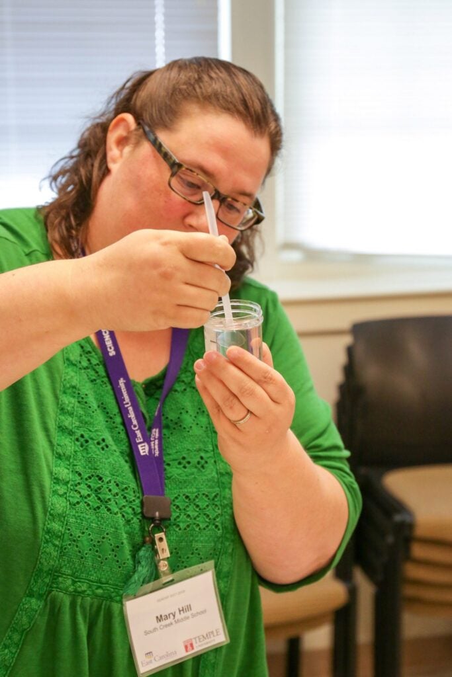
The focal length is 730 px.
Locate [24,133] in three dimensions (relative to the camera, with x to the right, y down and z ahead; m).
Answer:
(-0.66, -0.67, 2.40)

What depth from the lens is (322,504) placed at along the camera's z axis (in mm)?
1281

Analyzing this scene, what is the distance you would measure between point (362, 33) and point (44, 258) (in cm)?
178

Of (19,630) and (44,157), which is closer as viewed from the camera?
(19,630)

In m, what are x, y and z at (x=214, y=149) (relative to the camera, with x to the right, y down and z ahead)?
(-0.02, -0.32, 1.25)

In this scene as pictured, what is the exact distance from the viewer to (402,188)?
8.92 ft

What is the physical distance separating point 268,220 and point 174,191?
1.41m

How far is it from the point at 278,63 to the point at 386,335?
3.31ft

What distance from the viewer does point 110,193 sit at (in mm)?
1322

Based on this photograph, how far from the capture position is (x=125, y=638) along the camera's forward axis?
3.77 feet

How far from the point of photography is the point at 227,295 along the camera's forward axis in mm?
1013

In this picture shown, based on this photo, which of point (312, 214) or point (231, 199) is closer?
point (231, 199)

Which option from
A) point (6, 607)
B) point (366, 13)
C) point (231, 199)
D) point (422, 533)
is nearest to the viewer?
point (6, 607)

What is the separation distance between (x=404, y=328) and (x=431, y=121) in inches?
32.0

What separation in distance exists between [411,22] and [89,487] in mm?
2167

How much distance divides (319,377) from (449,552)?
2.48 feet

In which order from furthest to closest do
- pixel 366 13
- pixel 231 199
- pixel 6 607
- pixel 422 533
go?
1. pixel 366 13
2. pixel 422 533
3. pixel 231 199
4. pixel 6 607

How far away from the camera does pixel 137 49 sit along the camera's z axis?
2416mm

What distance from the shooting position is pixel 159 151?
1249mm

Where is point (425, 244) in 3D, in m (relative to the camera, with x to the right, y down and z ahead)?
(0.76, -0.36, 2.78)

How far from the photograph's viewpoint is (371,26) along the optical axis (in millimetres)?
2562

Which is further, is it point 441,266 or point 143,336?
point 441,266

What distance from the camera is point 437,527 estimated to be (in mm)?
2062
